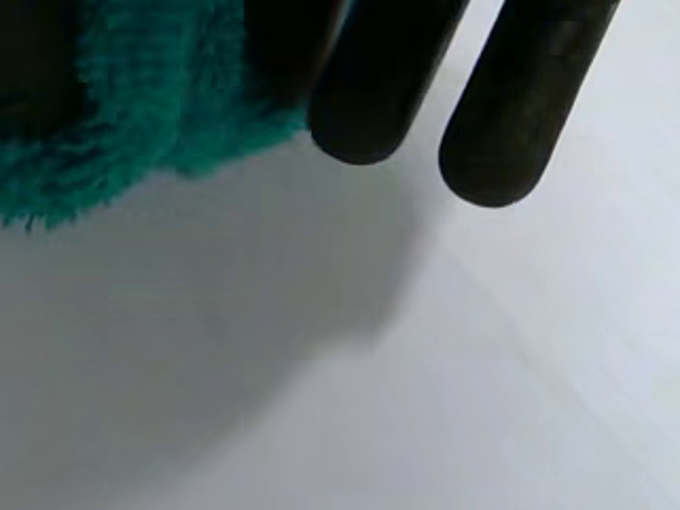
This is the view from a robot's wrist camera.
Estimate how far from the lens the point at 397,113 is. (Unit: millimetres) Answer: 125 millimetres
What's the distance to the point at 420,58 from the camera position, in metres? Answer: 0.125 metres
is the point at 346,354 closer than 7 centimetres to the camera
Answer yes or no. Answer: no
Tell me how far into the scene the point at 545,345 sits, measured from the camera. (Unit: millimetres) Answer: 169 millimetres
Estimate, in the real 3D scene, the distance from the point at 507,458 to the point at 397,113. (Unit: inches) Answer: 2.4 inches
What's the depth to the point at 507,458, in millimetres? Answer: 146 millimetres
